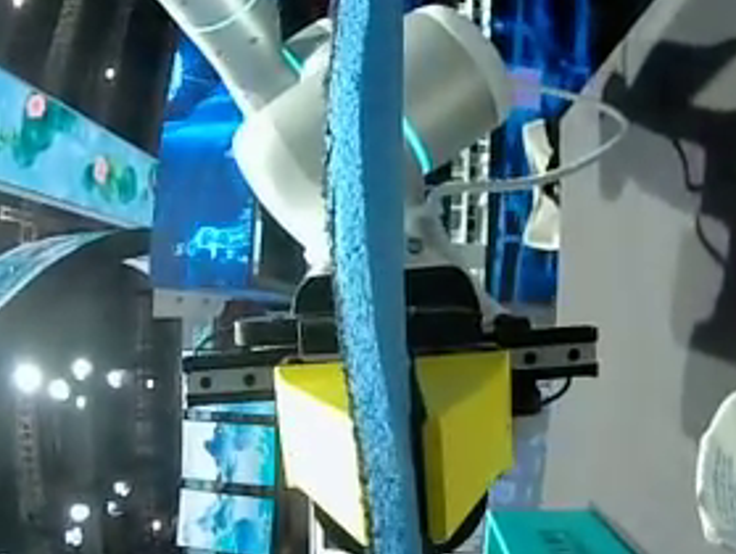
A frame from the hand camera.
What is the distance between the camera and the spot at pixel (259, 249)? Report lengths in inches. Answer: The spot at pixel (259, 249) has a depth from the camera of 97.8 in.
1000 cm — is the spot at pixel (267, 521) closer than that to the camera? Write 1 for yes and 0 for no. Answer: 1
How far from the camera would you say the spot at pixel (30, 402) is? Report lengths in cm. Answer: From the viewpoint of this photo, the spot at pixel (30, 402) is 453.9 cm away.
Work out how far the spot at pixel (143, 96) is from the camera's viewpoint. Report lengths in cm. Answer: In this image, the depth of the spot at pixel (143, 96) is roughly 620.6 cm.
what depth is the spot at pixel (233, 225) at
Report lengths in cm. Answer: The distance between the lens and the spot at pixel (233, 225) is 240.9 cm.
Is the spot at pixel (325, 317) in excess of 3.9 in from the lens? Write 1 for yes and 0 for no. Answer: 1
